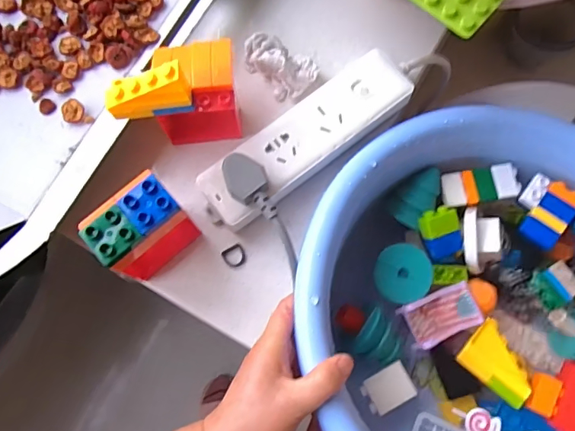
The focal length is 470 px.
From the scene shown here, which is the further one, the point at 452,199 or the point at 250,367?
the point at 452,199

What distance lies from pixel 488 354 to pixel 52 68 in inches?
18.66

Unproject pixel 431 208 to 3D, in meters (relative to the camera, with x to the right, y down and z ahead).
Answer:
(0.139, -0.007, 0.455)

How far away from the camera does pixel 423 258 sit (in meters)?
0.44

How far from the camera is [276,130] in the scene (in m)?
0.40

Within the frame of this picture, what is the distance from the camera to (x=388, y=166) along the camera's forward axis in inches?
16.07

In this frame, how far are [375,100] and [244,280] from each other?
19.1cm

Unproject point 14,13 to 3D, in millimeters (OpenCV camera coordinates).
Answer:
(-266, -196, 455)

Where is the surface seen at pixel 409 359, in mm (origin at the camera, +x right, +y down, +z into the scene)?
(115, 136, 446)

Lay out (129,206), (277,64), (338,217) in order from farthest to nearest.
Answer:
1. (277,64)
2. (338,217)
3. (129,206)

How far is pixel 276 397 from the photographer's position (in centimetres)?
31.8

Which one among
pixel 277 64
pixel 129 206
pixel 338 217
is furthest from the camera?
pixel 277 64

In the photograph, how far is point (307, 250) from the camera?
14.58 inches

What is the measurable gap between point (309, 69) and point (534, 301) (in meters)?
0.29

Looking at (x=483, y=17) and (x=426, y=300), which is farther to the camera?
(x=426, y=300)

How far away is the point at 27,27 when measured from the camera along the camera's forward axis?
0.45 meters

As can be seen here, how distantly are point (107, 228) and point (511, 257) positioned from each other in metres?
0.37

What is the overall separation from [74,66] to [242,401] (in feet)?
1.11

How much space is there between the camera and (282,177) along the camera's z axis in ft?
1.28

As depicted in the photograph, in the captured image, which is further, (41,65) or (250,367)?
(41,65)

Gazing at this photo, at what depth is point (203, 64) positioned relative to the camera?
377 mm

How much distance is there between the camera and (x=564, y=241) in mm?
449

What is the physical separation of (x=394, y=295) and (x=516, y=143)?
0.19 m
